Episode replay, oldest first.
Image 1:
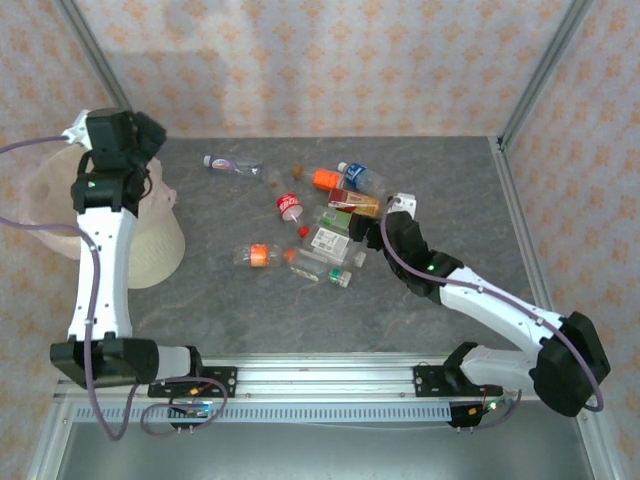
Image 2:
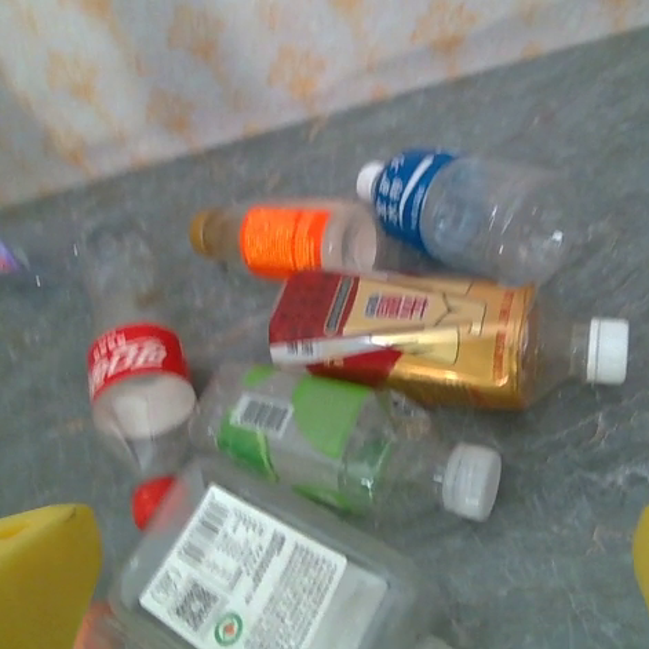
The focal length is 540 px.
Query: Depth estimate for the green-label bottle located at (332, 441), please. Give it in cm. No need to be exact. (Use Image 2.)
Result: About 25 centimeters from the camera.
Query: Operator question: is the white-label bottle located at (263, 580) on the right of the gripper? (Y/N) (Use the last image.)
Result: N
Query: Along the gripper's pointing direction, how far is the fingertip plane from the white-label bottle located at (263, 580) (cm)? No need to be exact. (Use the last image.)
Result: Around 9 centimeters to go.
